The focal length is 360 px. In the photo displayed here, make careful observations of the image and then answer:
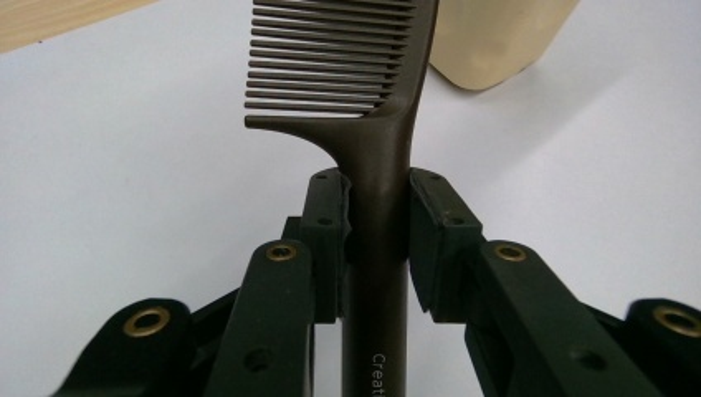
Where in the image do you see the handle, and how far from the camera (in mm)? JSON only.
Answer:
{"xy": [376, 248], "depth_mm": 95}

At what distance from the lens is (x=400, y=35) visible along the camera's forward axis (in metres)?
0.094

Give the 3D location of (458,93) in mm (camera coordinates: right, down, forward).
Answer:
(72, -70, 239)

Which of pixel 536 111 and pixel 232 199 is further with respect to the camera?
pixel 536 111

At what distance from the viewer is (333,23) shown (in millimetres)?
92

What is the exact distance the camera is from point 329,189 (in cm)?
9.3

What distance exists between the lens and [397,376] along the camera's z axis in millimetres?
97

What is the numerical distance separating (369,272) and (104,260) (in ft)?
0.462

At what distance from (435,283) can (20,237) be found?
19.7cm

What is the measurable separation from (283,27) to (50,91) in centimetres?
20.5

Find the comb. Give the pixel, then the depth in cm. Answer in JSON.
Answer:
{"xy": [356, 75], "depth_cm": 9.6}

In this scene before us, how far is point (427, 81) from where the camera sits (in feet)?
0.795

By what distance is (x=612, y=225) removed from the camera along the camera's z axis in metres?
0.199

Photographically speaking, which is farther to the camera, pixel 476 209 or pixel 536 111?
pixel 536 111

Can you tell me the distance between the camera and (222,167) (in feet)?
0.646

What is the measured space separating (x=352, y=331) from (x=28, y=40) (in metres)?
0.286

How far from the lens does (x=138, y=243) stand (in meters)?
0.172

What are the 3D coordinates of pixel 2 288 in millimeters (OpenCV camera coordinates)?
(-154, 40, 158)

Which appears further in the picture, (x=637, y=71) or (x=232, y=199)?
(x=637, y=71)
